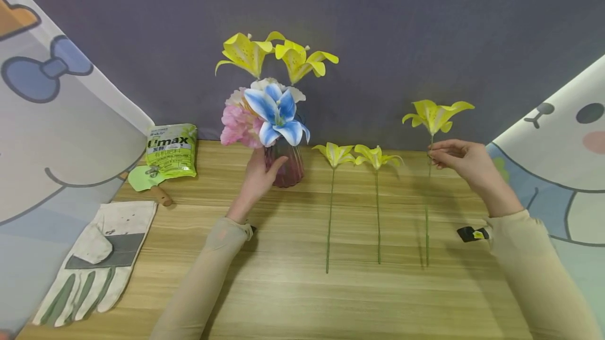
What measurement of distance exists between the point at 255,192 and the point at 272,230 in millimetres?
131

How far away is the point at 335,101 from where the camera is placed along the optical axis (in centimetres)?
124.3

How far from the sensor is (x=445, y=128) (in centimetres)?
48.7

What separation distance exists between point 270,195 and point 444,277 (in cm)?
42.9

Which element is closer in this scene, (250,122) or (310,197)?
(250,122)

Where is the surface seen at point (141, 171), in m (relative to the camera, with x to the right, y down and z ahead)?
(-0.433, 0.006, 0.566)

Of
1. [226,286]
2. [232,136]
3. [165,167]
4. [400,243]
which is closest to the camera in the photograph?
[232,136]

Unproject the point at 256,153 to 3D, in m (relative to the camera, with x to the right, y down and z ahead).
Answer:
(-0.100, -0.038, 0.444)

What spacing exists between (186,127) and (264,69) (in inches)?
13.10

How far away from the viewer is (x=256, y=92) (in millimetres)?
313

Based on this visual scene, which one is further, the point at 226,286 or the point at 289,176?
the point at 289,176

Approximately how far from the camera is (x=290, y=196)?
551 millimetres

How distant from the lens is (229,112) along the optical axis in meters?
0.350

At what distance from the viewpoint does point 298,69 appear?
36.7 centimetres

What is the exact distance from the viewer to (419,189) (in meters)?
0.576

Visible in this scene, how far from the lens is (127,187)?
537 millimetres

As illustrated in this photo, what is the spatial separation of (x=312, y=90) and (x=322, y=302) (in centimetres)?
111.4

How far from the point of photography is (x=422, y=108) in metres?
0.442

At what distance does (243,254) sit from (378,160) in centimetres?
40.9

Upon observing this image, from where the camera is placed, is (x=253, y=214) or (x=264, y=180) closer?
(x=264, y=180)

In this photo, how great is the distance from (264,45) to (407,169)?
507 millimetres

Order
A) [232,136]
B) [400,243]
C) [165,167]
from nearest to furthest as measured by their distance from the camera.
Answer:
[232,136], [400,243], [165,167]

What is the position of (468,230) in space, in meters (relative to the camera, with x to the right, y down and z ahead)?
(0.303, 0.124, 0.393)
